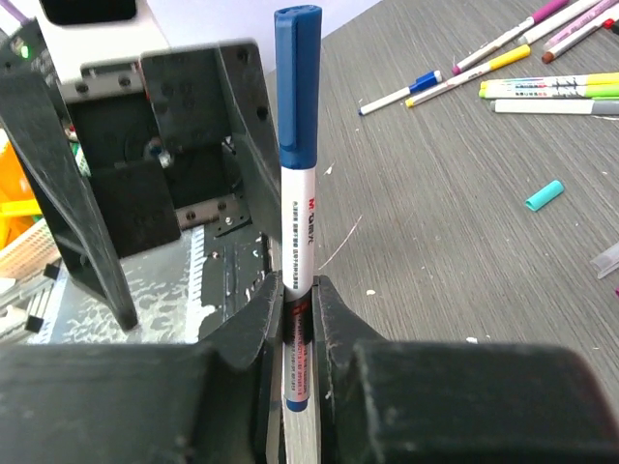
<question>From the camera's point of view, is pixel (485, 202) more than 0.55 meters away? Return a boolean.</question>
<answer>false</answer>
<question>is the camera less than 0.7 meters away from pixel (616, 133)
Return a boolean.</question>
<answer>true</answer>
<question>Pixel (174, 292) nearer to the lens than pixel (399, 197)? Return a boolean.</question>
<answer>false</answer>
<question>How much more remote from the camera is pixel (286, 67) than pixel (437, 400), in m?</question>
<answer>0.064 meters</answer>
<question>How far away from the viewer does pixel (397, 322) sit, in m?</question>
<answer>0.356 meters</answer>
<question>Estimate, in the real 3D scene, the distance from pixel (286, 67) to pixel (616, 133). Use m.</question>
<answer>0.372 meters</answer>
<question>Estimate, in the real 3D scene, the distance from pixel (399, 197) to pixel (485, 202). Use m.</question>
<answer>0.089 meters</answer>
